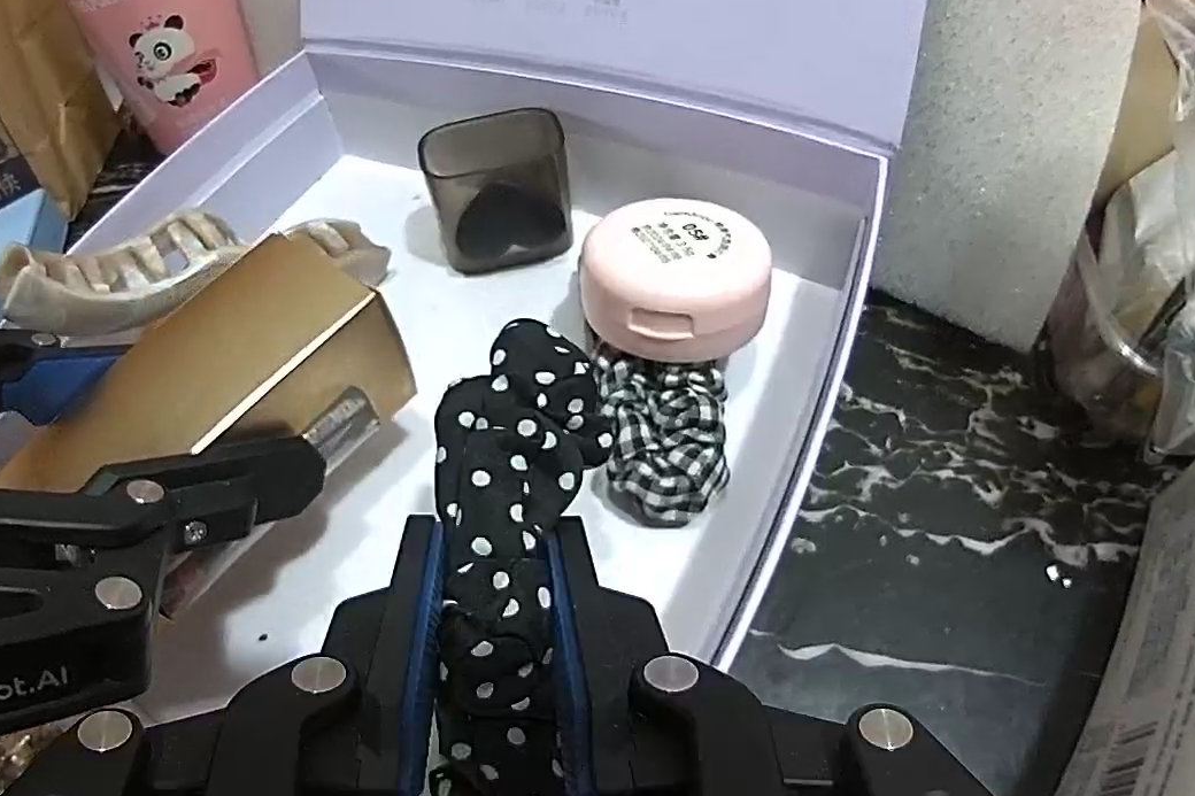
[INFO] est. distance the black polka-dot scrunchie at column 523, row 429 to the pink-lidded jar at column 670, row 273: 6.6 cm
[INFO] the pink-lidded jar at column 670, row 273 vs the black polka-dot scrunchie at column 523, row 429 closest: the black polka-dot scrunchie
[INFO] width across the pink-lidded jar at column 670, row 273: 4.7 cm
